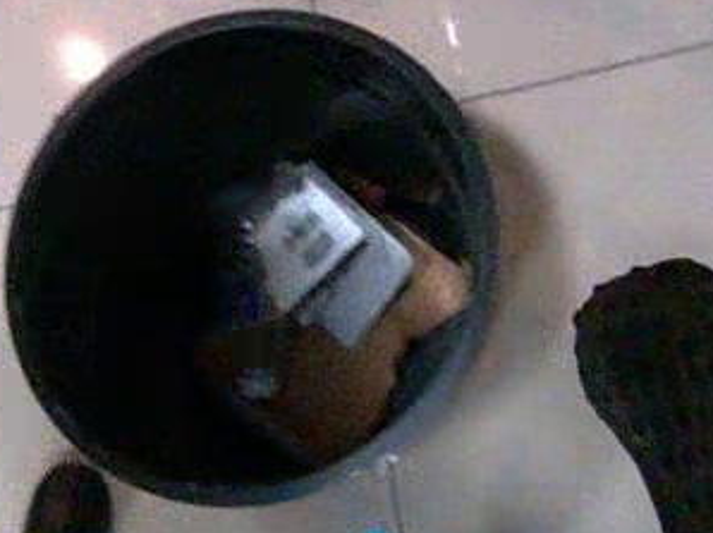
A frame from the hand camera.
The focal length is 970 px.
Query: depth from camera for the surface at (659, 479)
In metres, please. Just the number.
Result: 0.095
Query: depth from camera for the bin at (44, 268)
In metres, please. Just the number.
Result: 0.527
Query: depth from camera for the surface at (613, 101)
In metres, please. Just the number.
Result: 0.680
Query: depth from camera for the white wrapper at (309, 244)
In metres, please. Just the number.
Result: 0.628
Query: depth from camera for the surface at (649, 166)
In metres, please. Just the number.
Result: 0.669
Query: depth from camera for the surface at (439, 17)
In metres, please. Just the number.
Result: 0.713
Query: Which of the surface at (707, 278) and the surface at (328, 288) is the camera farther from?
Result: surface at (328, 288)
Query: What distance is the surface at (348, 407) from the camera at, in metres? Just the number.
Result: 0.659
